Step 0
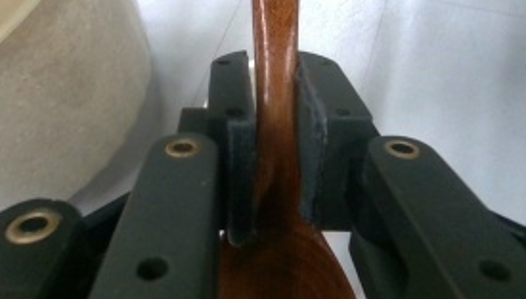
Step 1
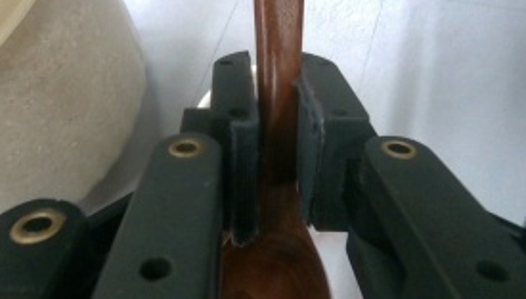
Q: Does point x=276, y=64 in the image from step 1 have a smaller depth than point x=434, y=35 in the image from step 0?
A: yes
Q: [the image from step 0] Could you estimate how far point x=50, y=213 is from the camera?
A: about 0.066 m
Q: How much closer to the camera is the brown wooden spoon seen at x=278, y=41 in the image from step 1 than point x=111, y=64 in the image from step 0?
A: 0.082 m
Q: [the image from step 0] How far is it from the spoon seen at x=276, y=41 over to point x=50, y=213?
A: about 0.060 m
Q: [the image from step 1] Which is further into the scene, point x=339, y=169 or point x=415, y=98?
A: point x=415, y=98
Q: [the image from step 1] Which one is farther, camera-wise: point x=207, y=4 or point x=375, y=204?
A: point x=207, y=4
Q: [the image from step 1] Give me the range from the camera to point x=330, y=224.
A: about 0.097 m
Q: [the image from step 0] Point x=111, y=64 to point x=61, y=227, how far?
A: about 0.129 m
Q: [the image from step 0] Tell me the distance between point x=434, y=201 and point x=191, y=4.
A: about 0.244 m
